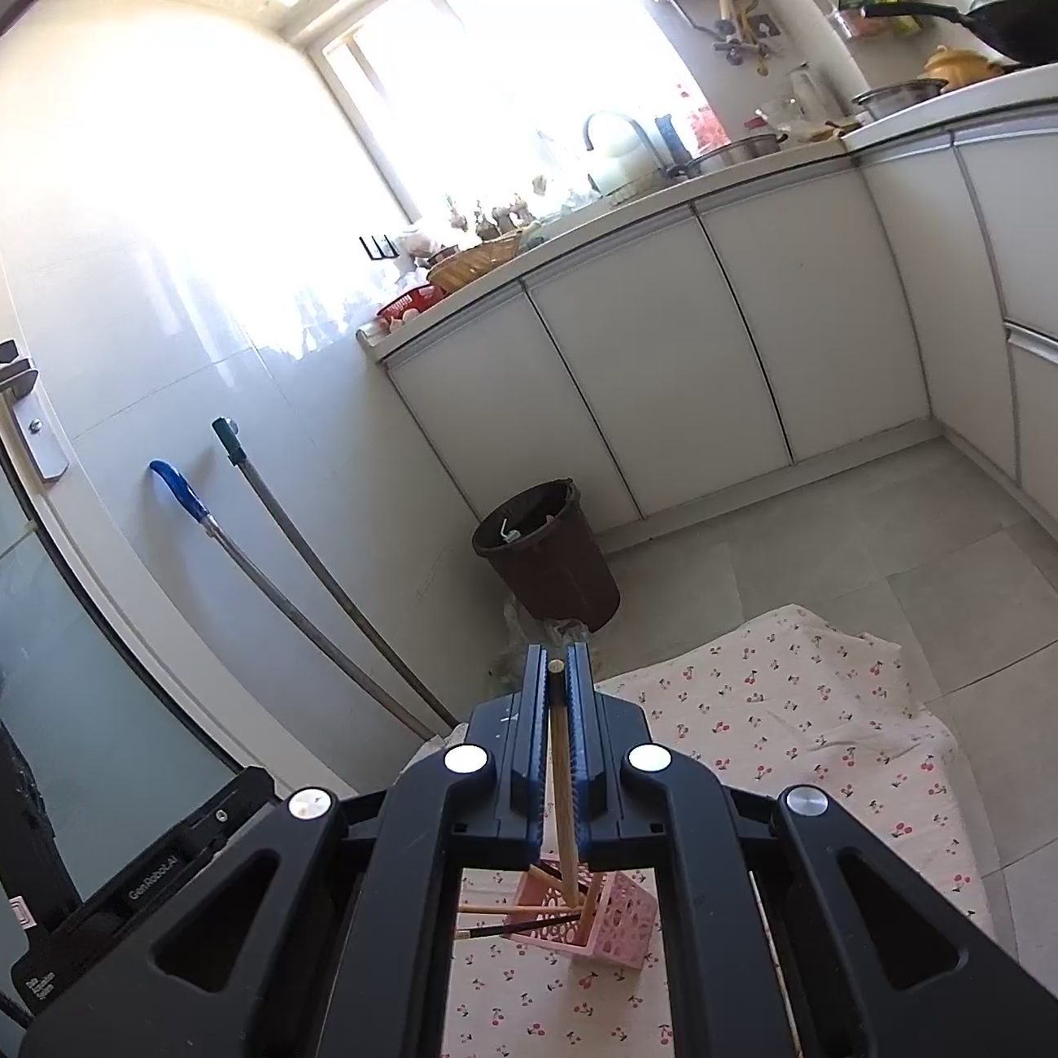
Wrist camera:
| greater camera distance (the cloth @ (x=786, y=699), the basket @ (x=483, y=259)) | The basket |
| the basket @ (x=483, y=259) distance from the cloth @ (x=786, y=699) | 1.10 m |
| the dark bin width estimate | 0.21 m |
